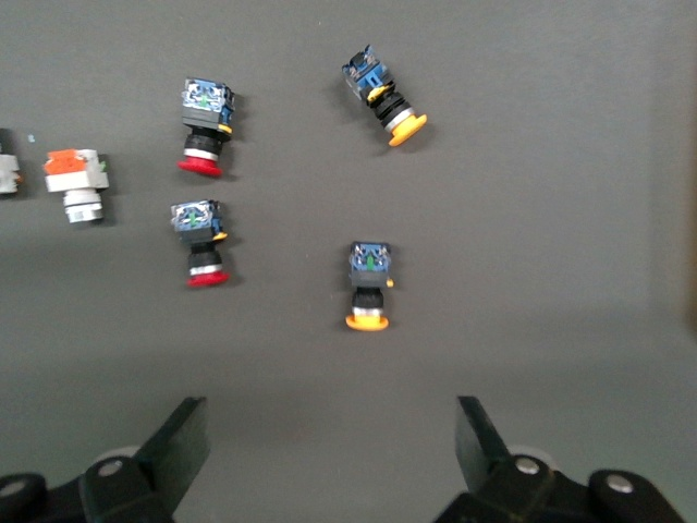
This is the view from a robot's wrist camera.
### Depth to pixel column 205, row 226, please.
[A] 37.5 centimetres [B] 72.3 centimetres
A

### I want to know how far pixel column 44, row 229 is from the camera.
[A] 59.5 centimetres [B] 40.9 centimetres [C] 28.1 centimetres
B

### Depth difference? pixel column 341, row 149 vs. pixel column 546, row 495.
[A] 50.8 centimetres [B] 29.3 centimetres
B

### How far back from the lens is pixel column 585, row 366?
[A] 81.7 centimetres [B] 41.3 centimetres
B

